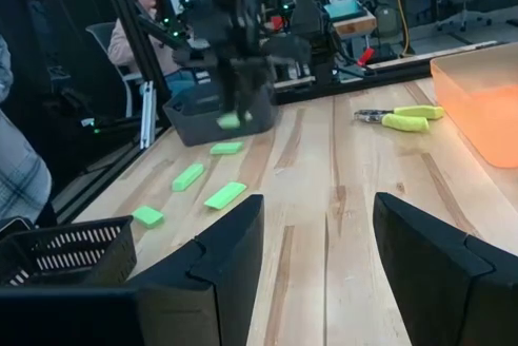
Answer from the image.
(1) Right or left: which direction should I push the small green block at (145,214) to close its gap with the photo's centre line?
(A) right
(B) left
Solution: (A) right
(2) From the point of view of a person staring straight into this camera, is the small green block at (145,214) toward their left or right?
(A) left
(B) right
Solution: (B) right
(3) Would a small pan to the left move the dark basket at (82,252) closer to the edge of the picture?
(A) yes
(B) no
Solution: (B) no
